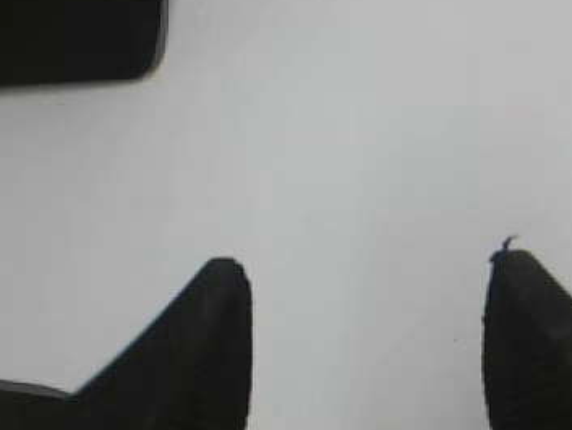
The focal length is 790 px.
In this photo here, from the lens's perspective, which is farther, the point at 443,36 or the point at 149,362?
the point at 443,36

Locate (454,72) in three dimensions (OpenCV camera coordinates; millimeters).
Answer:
(89, -75, 410)

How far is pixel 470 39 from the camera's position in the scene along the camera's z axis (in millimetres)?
419

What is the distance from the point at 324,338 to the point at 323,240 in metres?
0.05

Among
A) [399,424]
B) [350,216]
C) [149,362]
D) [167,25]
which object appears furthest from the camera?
[167,25]

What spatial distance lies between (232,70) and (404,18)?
99 mm

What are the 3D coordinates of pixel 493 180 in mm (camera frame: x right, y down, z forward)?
(101, -16, 379)

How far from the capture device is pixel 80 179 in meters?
0.40

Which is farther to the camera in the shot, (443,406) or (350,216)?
(350,216)

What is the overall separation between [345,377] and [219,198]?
0.346 feet

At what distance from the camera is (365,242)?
371 millimetres

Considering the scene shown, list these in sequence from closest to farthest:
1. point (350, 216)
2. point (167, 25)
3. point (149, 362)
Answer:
point (149, 362) → point (350, 216) → point (167, 25)

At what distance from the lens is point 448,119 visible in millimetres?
397

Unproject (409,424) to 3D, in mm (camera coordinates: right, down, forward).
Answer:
(51, 86, 332)

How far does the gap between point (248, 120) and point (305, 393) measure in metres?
0.14

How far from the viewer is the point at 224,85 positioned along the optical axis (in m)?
0.42

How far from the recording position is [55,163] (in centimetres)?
40.5

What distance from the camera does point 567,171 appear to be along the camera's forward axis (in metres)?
0.38

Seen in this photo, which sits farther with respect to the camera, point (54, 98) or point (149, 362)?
point (54, 98)

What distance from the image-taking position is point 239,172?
393 millimetres

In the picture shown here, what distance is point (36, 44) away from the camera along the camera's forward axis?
1.318 feet

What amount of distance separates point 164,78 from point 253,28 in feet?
0.18

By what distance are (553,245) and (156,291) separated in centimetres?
18.2
